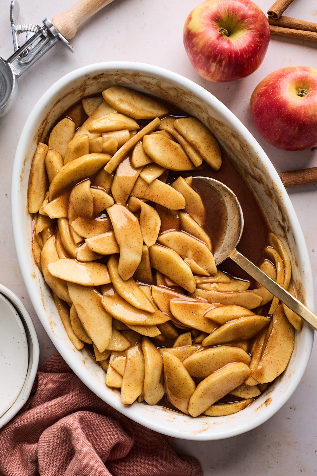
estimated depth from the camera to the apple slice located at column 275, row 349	397 mm
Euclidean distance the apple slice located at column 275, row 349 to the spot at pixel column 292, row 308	43 mm
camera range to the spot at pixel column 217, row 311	399 mm
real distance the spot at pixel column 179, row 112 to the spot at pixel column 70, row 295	192 mm
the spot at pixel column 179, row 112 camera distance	419 mm
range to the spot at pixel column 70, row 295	392 mm
